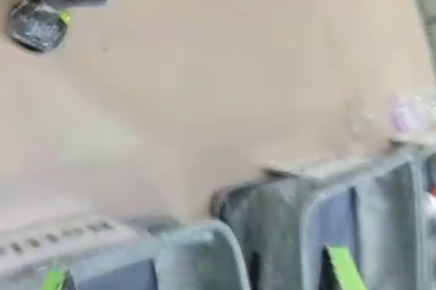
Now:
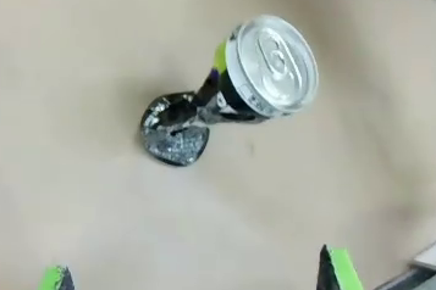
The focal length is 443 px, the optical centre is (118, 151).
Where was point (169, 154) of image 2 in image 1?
[27, 38]
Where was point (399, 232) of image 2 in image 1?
[254, 139]
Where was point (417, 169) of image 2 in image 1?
[276, 88]
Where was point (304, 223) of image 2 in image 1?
[154, 115]
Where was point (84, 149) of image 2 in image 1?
out of view
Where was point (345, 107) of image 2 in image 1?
[202, 25]
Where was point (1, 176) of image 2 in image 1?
out of view
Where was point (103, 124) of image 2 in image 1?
out of view
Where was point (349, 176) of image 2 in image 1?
[202, 81]
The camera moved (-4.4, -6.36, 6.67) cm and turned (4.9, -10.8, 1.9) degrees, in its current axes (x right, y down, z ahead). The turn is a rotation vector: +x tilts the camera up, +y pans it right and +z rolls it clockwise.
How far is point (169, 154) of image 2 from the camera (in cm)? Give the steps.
In image 1: (27, 38)
Lens distortion: too large to triangulate
Estimated depth ≈ 31.3 cm
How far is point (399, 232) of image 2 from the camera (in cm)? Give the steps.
In image 1: (254, 139)
Lens distortion: too large to triangulate
Estimated depth ≈ 38.8 cm
